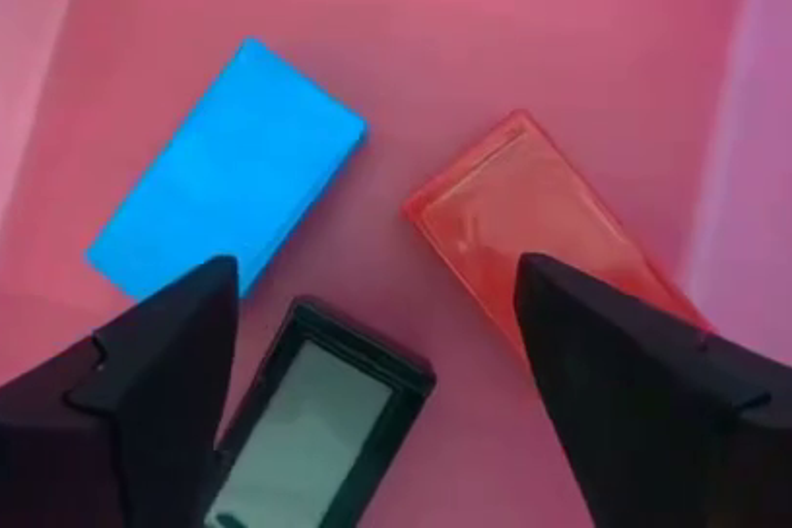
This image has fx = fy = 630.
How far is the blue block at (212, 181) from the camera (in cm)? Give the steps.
Actual span ≈ 3.4 cm
Opposite edges: (165, 146), (286, 237)
Apparent span = sqrt((286 - 165)^2 + (237 - 146)^2) = 151 px
Distance from the camera = focal length * actual span / apparent span = 630 * 3.4 / 151 = 14.2 cm
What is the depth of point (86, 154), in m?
0.164
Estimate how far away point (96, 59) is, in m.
0.166
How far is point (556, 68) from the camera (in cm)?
15.4
